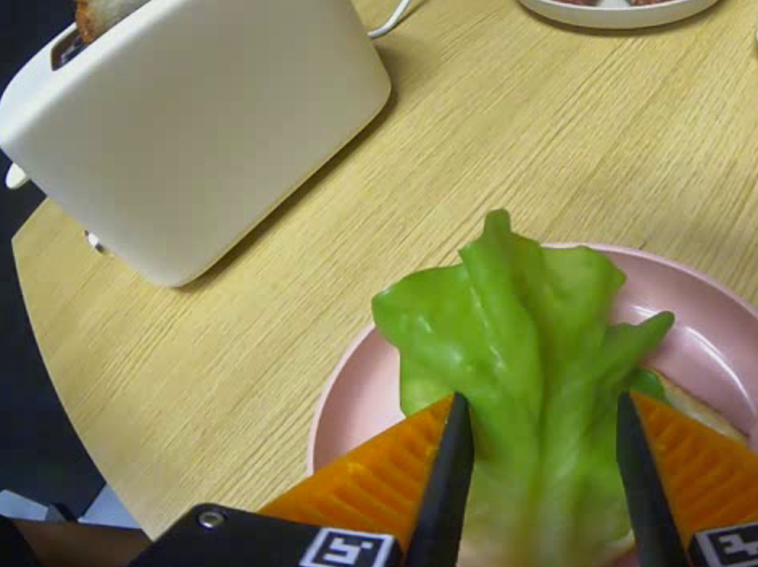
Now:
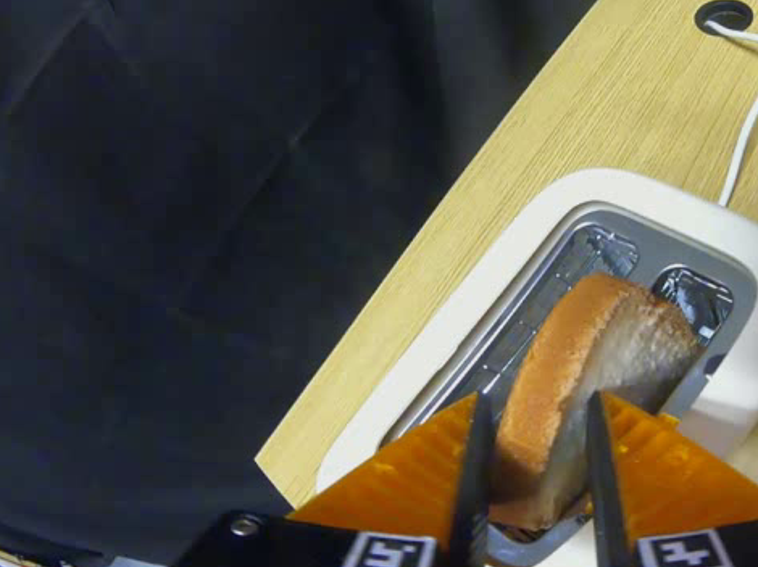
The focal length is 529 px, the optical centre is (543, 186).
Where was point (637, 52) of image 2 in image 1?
out of view
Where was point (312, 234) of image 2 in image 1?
hidden
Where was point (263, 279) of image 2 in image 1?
hidden
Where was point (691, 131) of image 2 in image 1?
out of view
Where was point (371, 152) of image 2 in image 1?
hidden
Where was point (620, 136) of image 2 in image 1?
hidden
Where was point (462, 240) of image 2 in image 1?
hidden
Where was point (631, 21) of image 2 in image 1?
out of view
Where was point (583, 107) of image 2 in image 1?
out of view
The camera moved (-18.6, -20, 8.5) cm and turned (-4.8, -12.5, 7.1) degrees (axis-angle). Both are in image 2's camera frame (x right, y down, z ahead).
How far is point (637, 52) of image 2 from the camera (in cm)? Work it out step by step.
Same point in image 1: out of view, so can't triangulate
Depth by eye ≈ 48.6 cm
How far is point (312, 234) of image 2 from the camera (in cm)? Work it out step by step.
Same point in image 1: hidden, so can't triangulate
Depth by eye ≈ 77.0 cm
